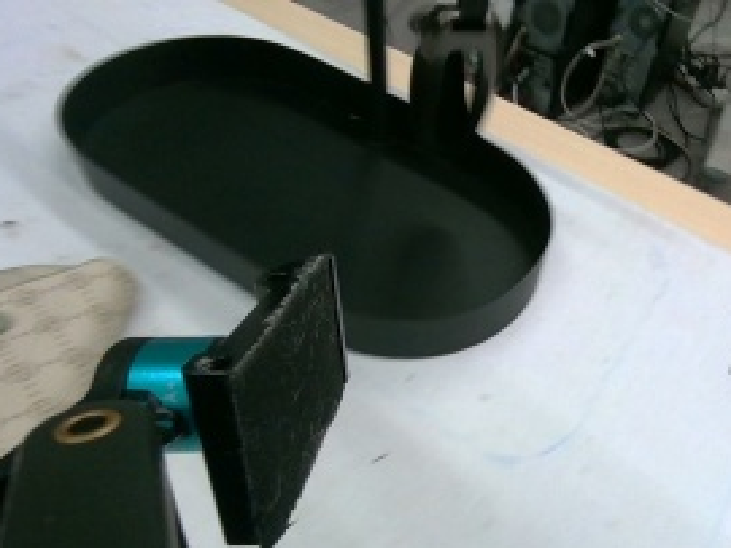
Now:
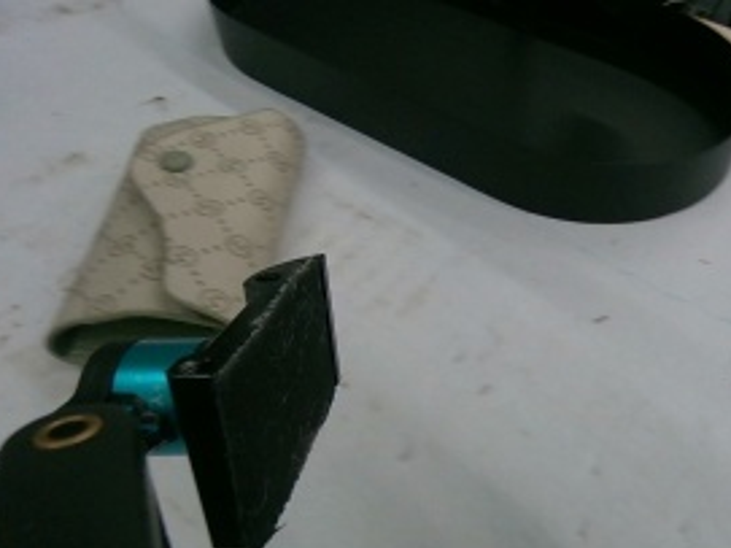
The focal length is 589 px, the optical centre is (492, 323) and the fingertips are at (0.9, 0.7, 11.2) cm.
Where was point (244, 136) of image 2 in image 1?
[67, 291]
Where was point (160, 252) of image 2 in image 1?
out of view
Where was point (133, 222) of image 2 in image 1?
out of view
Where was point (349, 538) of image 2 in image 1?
out of view
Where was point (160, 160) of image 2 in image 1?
out of view
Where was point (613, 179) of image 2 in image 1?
[433, 313]
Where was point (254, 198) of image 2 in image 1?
[69, 357]
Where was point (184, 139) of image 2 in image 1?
[6, 298]
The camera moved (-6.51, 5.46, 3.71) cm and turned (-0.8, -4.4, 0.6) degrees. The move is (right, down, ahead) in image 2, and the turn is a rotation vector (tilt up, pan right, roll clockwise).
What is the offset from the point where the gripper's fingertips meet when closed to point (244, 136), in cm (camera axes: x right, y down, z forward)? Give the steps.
Same point in image 1: (67, 291)
Lens distortion: small
Without the rotation = (67, 291) rotated by (0.8, 4.4, -0.6) degrees = (132, 289)
Disparity in y = 289 - 136 = 153 px
Pixels from centre = 289 - 323 = -34 px
Depth = (focal length * move down - pixels from centre * move ahead) / disparity = (589 * 5.46 - (-34) * 3.71) / 153 = (3215.94 - (-126.14)) / 153 = 3342.08 / 153 = 21.8 cm
Right of the camera = (x - centre x) * depth / focal length = (244 - 492) * 21.8 / 589 = -9.2 cm
Down from the camera = (y - centre y) * depth / focal length = (136 - 323) * 21.8 / 589 = -6.9 cm
Offset = (right, down, depth) - fingertips = (-9.2, -6.9, 21.8) - (0.9, 0.7, 11.2) = (-10.1, -7.6, 10.6) cm
Between the fingers? no
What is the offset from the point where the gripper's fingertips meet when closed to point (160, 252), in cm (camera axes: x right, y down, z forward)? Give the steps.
Same point in image 1: out of view, so can't triangulate
Depth: about 17.9 cm
Right of the camera = (x - centre x) * depth / focal length = (160 - 492) * 17.9 / 589 = -10.1 cm
Down from the camera = (y - centre y) * depth / focal length = (252 - 323) * 17.9 / 589 = -2.2 cm
Offset = (right, down, depth) - fingertips = (-10.1, -2.2, 17.9) - (0.9, 0.7, 11.2) = (-11.0, -2.9, 6.7) cm
Between the fingers? no
